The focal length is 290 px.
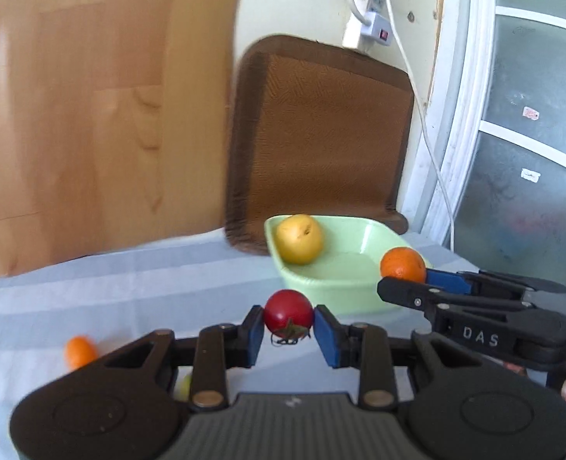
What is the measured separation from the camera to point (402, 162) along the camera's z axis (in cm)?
57.6

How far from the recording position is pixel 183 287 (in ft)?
1.02

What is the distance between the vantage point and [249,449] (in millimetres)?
42

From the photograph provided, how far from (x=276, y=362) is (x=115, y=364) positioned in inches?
7.06

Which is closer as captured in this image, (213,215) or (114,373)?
(114,373)

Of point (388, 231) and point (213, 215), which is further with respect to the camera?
point (213, 215)

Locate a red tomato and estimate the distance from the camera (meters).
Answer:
(288,314), 0.140 meters

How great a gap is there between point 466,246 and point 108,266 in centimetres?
67.1

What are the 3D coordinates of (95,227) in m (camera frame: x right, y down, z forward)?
(-0.261, -0.007, 0.341)

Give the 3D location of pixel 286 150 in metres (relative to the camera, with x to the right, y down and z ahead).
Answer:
(0.005, -0.119, 0.422)

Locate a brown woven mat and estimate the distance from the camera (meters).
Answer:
(324, 141), 0.446 meters

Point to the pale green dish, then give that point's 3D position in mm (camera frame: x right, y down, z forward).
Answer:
(357, 265), at (103, 49, 390)

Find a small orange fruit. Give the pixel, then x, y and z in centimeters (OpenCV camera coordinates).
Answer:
[79, 351], at (-16.4, 9.4, 17.4)

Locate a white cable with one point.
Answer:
[421,106]

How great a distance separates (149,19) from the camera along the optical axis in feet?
0.84

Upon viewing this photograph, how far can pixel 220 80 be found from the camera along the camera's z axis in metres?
0.34

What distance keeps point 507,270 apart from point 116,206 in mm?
707

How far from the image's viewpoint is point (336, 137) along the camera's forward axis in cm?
45.4

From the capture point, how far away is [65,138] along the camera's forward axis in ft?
0.90

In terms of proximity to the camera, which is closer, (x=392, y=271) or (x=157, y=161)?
(x=392, y=271)

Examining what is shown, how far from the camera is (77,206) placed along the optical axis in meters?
0.32

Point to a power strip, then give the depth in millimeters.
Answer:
[366, 25], 331 millimeters

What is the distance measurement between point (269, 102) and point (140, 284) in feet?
0.94
